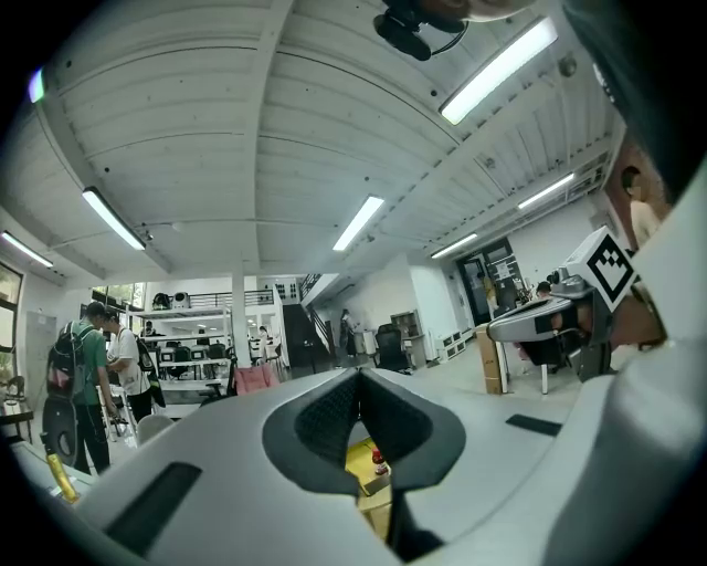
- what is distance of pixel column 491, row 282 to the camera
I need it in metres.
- 4.2 metres
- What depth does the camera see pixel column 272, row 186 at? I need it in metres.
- 1.6 metres
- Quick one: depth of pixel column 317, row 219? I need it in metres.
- 2.4 metres
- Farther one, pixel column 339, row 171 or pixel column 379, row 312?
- pixel column 379, row 312
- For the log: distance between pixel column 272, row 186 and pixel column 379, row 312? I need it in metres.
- 4.0 metres
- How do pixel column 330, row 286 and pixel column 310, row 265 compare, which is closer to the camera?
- pixel column 310, row 265
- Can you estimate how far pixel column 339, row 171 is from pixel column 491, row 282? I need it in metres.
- 5.1 metres
